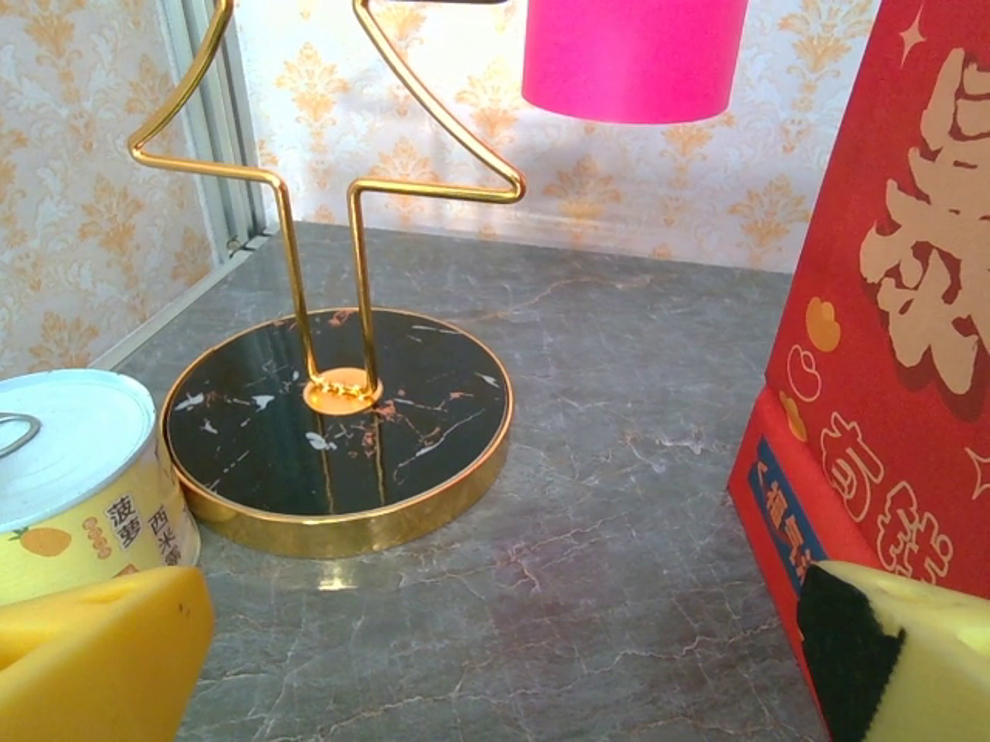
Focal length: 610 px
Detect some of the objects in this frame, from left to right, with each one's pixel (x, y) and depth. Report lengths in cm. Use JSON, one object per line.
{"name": "yellow tin can", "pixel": [90, 492], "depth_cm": 17.0}
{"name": "gold metal table lamp", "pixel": [347, 432], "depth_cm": 25.6}
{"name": "red gift box", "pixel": [867, 441], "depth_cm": 17.0}

